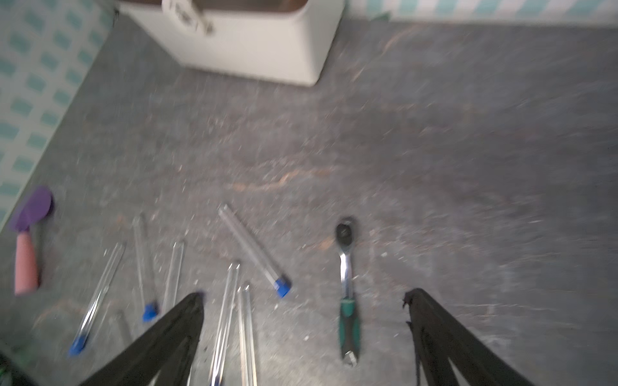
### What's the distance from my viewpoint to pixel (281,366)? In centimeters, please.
About 27.4 centimeters

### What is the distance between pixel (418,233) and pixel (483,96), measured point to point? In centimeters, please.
About 20.4 centimeters

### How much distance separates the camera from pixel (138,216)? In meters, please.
About 0.384 meters

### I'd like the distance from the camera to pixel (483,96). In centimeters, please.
About 30.2 centimeters

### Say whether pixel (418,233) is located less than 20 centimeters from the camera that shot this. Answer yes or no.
No

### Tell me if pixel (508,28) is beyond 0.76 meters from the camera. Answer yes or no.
No

